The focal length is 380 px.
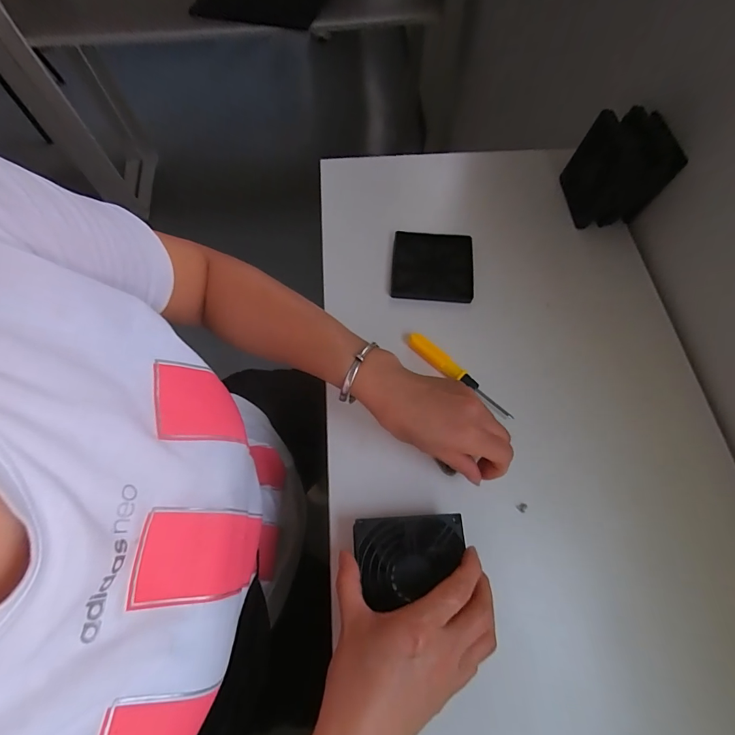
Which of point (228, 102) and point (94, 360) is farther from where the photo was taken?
point (228, 102)

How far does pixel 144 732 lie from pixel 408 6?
1.436m

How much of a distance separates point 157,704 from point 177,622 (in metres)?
0.037

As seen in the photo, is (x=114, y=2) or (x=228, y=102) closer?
(x=114, y=2)

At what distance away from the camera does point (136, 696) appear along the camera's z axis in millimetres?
198

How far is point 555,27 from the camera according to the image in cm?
110.3

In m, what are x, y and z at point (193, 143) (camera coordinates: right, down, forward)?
(-0.814, -1.049, 1.790)

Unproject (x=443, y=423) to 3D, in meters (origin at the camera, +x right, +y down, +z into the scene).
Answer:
(0.060, 0.044, 0.301)

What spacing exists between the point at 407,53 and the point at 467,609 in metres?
1.674

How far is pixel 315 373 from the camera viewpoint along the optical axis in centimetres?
35.2

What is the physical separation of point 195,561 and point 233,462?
0.066 metres

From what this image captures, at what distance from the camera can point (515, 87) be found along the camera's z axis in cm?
133.5

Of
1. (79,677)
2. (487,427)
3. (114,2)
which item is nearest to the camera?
(79,677)

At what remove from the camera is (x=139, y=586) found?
217mm

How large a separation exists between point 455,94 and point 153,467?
1.691 metres

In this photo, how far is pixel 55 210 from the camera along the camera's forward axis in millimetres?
237

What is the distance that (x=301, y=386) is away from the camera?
0.696 meters

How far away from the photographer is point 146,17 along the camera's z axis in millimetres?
966

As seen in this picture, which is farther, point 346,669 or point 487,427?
point 487,427

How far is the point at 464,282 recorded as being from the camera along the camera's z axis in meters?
0.466

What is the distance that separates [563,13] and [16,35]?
1393mm

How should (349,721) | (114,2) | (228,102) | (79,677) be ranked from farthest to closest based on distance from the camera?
(228,102), (114,2), (349,721), (79,677)

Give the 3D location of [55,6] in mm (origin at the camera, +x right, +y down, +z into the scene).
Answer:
(-831, -961, 1017)
